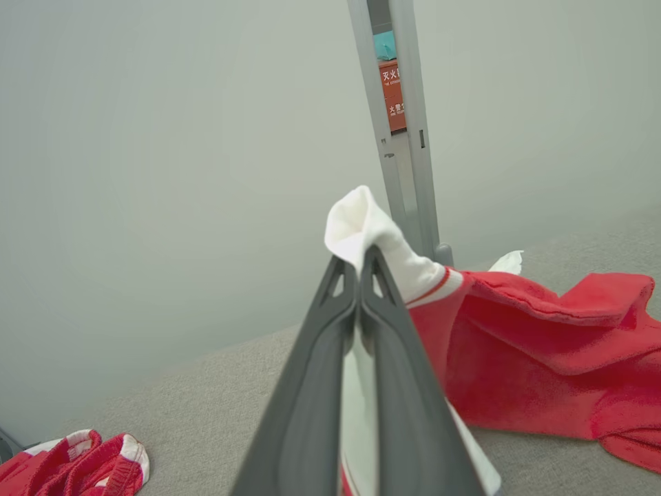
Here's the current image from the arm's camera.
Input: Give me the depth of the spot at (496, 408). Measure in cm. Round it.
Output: 25 centimetres.
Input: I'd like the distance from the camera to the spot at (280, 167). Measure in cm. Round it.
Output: 61 centimetres.
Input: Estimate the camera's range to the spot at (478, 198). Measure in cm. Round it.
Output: 71 centimetres.
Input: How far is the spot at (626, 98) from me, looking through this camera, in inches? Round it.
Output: 27 inches.
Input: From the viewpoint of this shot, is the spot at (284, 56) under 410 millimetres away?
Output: No.
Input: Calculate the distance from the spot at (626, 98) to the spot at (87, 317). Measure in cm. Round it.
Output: 122 centimetres.
